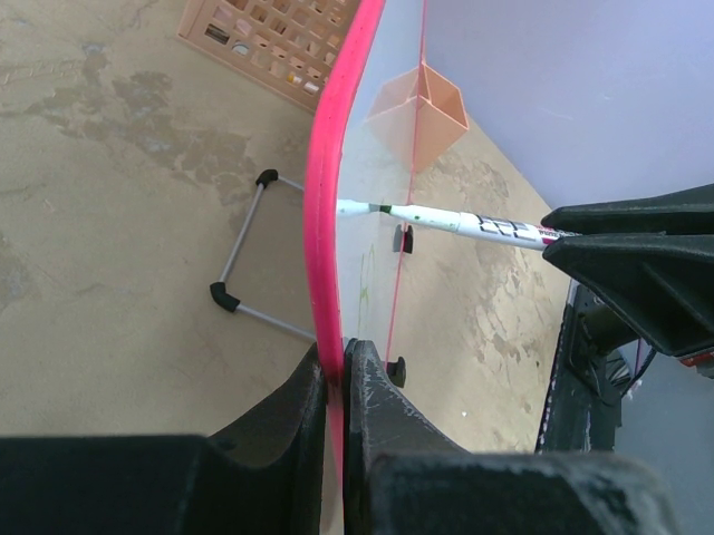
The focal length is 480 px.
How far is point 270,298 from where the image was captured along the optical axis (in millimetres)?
390

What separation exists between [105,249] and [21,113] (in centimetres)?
11.6

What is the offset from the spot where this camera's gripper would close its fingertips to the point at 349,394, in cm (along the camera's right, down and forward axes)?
(0.2, 0.0, -4.7)

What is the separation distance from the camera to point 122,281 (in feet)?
1.06

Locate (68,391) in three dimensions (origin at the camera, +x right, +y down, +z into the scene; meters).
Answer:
(-0.163, 0.070, 0.273)

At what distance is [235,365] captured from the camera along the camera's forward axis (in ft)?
1.13

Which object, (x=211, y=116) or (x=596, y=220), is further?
(x=211, y=116)

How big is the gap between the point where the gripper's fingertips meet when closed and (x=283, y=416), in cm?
5.9

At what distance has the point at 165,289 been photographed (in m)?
0.34

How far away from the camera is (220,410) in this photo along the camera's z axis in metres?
0.32

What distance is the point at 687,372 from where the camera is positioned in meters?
0.84

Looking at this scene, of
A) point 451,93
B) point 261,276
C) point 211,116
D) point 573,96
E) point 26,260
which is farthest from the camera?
point 573,96

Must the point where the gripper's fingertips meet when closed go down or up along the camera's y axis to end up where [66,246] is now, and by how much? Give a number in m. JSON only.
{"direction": "up", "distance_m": 0.040}

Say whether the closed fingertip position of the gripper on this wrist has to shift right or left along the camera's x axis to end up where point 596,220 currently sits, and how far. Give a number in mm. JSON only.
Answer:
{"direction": "right", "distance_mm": 106}

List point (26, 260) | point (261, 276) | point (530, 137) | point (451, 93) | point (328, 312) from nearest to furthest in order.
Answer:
point (328, 312) → point (26, 260) → point (261, 276) → point (451, 93) → point (530, 137)

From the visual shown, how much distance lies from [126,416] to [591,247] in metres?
0.27

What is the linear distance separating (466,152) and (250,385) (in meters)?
0.56

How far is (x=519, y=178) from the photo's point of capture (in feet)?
2.76

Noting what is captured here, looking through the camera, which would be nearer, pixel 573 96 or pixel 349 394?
pixel 349 394

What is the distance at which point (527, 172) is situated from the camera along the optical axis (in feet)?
2.93

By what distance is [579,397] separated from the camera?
1.923ft

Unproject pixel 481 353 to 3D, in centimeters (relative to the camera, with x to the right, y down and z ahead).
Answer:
(13.7, 9.5, 52.3)

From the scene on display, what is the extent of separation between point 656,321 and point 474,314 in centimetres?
34.3

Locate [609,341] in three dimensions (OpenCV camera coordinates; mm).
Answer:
(347, 102, 644)

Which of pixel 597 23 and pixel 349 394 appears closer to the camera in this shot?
pixel 349 394

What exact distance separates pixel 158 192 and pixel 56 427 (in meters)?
0.18

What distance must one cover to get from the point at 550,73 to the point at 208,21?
57.7 cm
